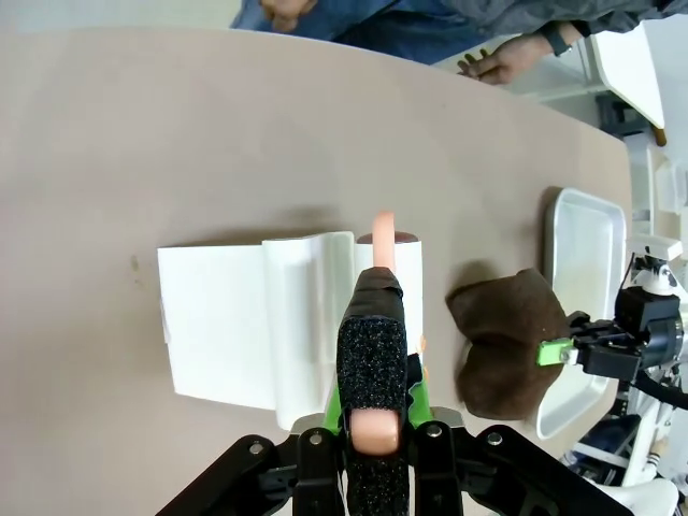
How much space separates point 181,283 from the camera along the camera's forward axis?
0.770ft

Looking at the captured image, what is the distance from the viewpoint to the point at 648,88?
81.9cm

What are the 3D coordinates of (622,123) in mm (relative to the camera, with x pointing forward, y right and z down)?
(2410, 2224, -1121)

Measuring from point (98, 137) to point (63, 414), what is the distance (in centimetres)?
19.0

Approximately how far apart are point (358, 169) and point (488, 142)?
18.0 centimetres

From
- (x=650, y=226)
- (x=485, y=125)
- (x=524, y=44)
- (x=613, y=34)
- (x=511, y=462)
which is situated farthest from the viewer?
(x=650, y=226)

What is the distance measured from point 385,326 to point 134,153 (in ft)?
0.699

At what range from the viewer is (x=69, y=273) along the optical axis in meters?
0.209

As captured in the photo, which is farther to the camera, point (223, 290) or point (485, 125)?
point (485, 125)

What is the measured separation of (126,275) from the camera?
230 mm

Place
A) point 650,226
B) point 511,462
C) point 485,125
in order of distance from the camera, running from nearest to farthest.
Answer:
point 511,462 < point 485,125 < point 650,226

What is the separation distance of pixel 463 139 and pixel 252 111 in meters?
0.223

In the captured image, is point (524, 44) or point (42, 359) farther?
point (524, 44)

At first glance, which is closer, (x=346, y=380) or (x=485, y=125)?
(x=346, y=380)

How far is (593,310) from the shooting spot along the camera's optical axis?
57.9cm

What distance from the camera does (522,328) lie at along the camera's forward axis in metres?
0.341

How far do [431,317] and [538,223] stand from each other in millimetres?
215

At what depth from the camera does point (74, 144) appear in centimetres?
20.3

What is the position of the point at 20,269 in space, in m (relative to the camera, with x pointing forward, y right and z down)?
(0.190, -0.208, 0.004)

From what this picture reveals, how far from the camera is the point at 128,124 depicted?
22.1 cm

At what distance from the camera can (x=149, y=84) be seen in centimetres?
22.5

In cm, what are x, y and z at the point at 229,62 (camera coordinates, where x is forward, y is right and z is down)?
(25.2, -8.4, -14.7)

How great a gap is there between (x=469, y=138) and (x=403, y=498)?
14.45 inches
